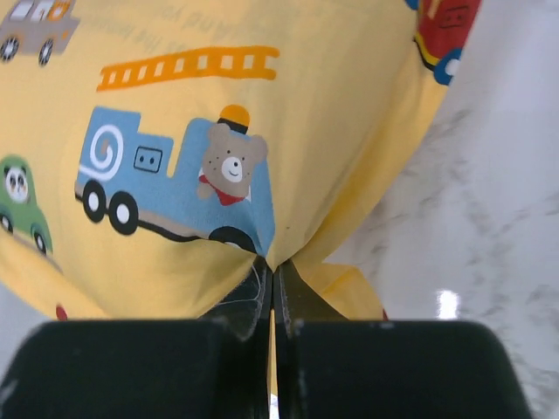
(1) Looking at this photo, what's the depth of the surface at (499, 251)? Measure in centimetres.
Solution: 22.2 cm
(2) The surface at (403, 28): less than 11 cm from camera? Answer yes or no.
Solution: no
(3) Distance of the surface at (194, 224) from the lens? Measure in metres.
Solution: 0.157 m
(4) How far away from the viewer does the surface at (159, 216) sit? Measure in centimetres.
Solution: 16.2 cm
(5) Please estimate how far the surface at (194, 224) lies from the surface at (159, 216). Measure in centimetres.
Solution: 1.9 cm
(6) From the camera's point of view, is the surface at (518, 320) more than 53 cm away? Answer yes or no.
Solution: no
